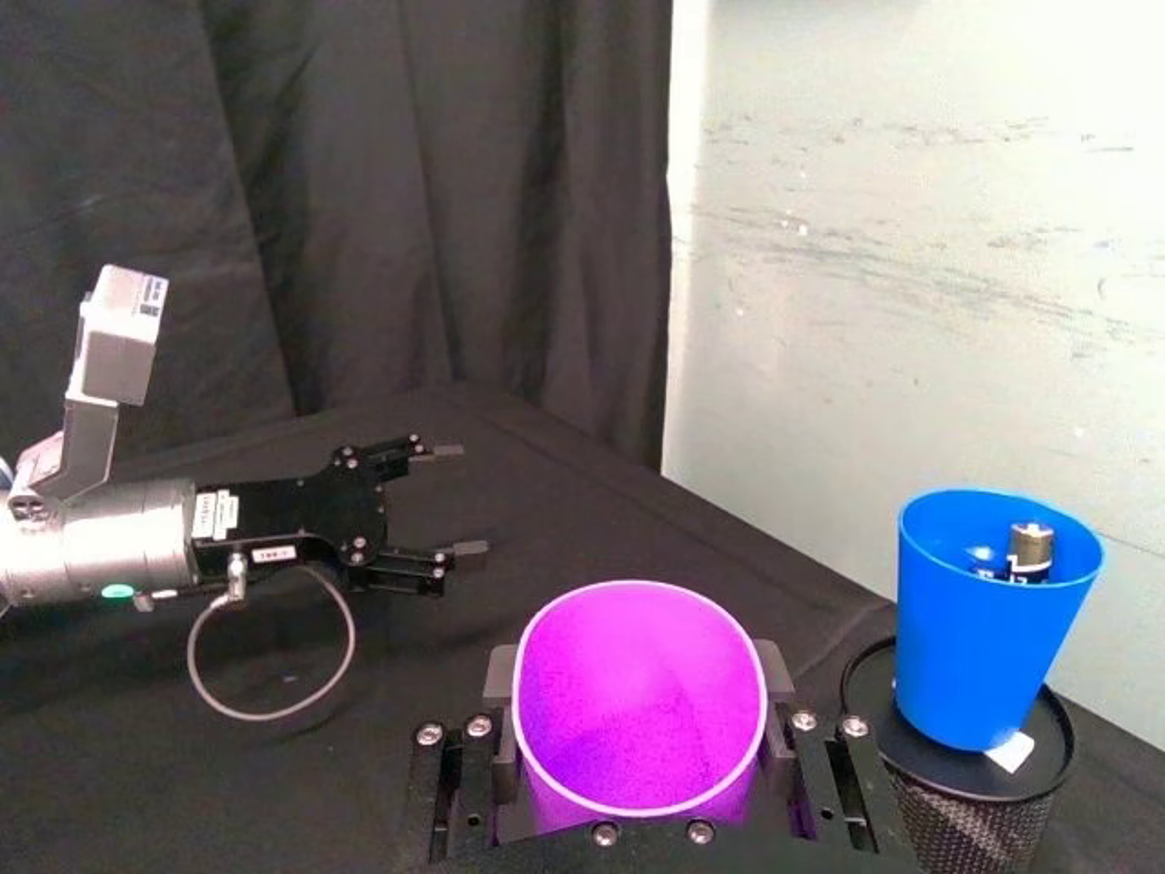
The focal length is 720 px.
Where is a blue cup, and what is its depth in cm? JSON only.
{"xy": [980, 638], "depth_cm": 23.4}
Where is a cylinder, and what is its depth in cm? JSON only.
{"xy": [111, 536], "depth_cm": 34.5}
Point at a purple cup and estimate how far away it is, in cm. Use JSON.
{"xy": [641, 700], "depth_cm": 17.1}
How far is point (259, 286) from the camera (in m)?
0.746
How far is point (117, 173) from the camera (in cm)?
64.7
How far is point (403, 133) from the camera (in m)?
0.767
